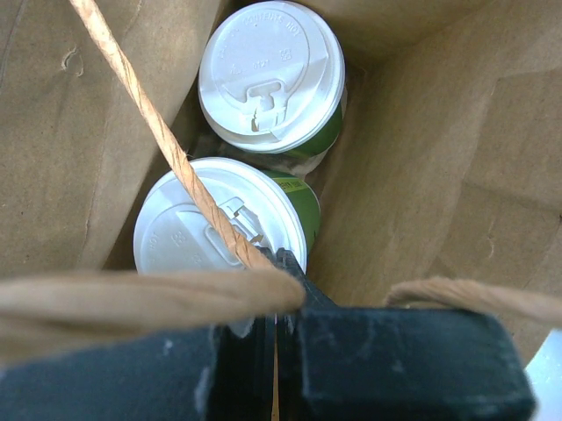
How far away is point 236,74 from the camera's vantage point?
0.198m

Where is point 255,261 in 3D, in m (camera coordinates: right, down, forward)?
(-0.009, 0.018, 0.122)

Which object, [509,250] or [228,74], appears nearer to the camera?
[509,250]

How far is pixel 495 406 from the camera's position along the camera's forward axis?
0.029 meters

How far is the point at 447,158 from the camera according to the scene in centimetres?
14.9

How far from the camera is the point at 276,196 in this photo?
0.153m

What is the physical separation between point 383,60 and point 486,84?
10.4cm

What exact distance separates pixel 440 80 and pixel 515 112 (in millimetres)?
50

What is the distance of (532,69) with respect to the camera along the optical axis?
0.111 metres

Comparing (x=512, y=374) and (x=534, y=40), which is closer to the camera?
(x=512, y=374)

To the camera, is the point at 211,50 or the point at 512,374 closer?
the point at 512,374

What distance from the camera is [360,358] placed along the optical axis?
31 mm

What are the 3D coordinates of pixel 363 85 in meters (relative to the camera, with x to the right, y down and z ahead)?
(0.059, -0.093, 0.251)

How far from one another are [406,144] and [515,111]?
0.219ft

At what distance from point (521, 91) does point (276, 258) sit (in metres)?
0.102

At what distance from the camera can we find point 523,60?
0.115 meters

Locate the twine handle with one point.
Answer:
[168,140]

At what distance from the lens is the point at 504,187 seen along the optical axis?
0.118 meters
